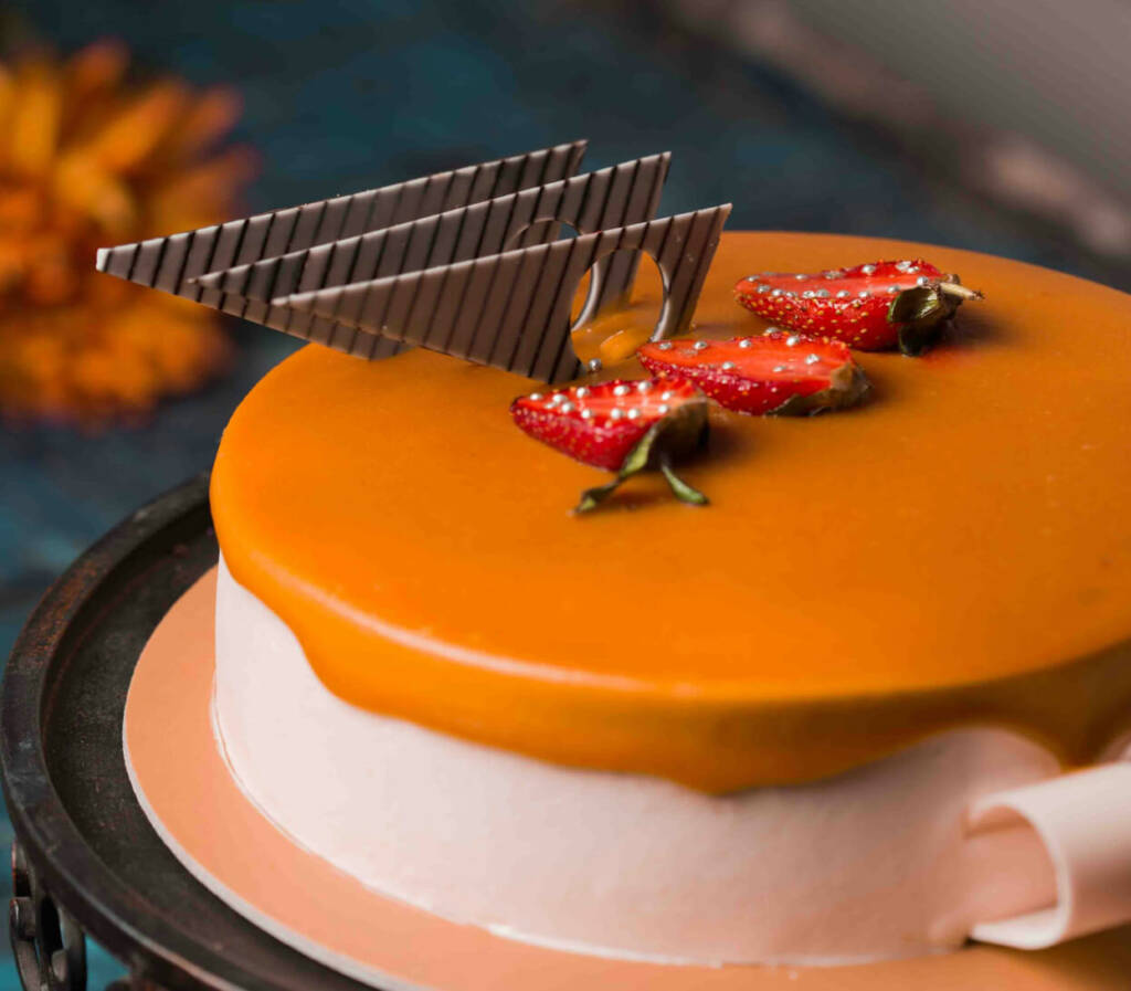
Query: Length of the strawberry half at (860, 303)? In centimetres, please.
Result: about 3.9 cm
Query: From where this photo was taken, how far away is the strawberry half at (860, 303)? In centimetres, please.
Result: about 38.7 cm
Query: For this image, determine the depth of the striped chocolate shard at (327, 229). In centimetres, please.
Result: about 39.1 cm
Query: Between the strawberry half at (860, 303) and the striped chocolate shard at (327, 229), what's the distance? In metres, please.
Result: about 0.085 m
